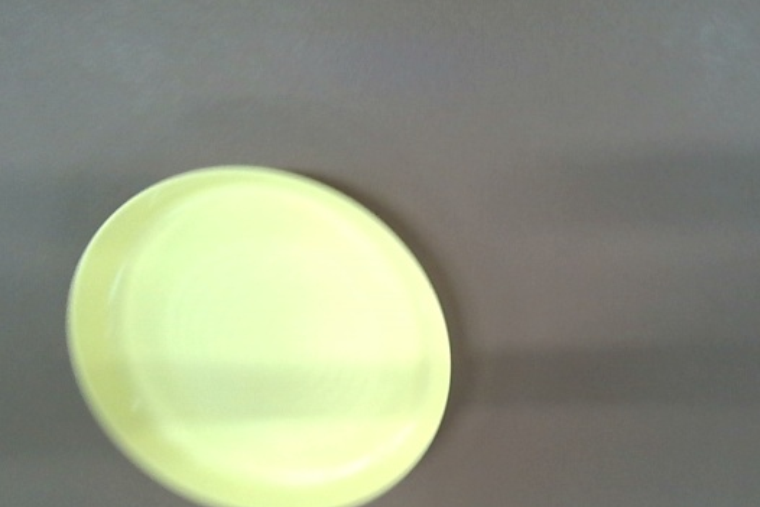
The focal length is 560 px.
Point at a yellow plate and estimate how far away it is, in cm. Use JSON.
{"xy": [257, 335], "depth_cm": 28.2}
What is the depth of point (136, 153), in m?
0.252
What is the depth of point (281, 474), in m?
0.313
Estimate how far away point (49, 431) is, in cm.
31.1
